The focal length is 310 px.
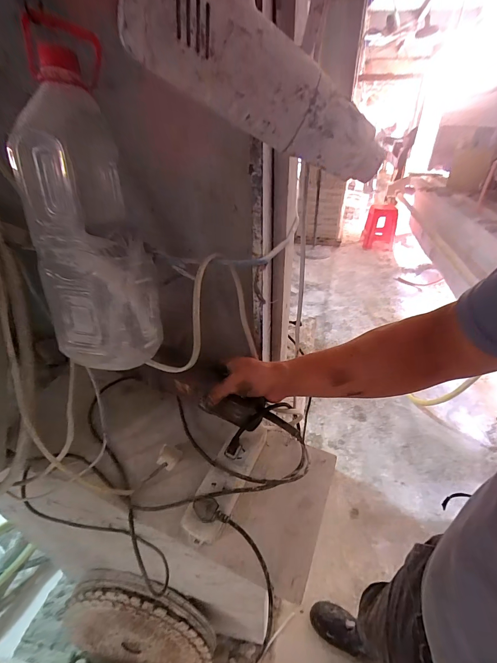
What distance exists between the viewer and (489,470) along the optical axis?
128.5 cm

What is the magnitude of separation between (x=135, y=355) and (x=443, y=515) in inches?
55.33

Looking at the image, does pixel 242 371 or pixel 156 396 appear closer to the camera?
pixel 242 371

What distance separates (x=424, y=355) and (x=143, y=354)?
33.4 cm

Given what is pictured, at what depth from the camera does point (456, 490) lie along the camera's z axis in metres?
1.225

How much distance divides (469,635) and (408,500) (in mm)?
1223

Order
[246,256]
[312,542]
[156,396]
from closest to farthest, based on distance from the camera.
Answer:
[312,542] < [246,256] < [156,396]

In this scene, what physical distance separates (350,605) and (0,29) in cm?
149.7

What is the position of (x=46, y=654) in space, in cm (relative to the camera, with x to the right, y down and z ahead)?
(-61.3, 98.7, 88.7)

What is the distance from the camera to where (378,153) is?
30.9cm

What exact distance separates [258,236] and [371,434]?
1.416m

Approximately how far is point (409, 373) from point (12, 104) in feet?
2.084

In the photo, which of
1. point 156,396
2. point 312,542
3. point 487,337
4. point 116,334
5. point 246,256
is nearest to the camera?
point 487,337

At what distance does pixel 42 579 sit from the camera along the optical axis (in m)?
1.258

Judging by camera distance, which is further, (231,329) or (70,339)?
(231,329)

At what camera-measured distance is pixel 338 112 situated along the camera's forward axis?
28.1cm

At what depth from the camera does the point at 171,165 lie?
452 mm

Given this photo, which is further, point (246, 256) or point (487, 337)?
point (246, 256)

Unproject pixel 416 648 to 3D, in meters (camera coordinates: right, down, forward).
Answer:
(0.226, 0.428, 0.353)

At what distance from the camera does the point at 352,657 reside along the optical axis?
79.3 centimetres

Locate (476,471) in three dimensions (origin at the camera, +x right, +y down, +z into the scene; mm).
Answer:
(1058, 657, 1284)

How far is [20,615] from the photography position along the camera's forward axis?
3.882 ft

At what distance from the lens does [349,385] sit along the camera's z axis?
40.0cm
